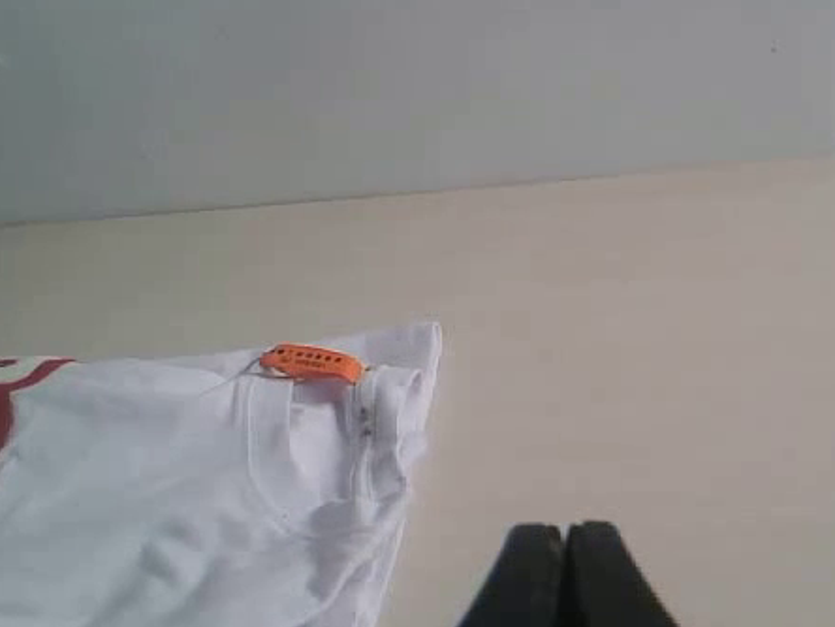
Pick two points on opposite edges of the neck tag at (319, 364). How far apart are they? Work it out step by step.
Real size ~ 5.4 cm
Opposite edges: (260, 359), (366, 368)
Size in pixels = sqrt((366 - 260)**2 + (368 - 359)**2) = 106 px
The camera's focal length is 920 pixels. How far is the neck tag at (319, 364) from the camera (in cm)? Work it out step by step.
Depth = focal length * real size / size in pixels = 920 * 5.4 / 106 = 46.9 cm
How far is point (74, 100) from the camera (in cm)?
66.0
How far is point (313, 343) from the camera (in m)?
0.524
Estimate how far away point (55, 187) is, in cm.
71.1
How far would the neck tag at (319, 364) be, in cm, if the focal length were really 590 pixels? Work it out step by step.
Depth = focal length * real size / size in pixels = 590 * 5.4 / 106 = 30.1 cm
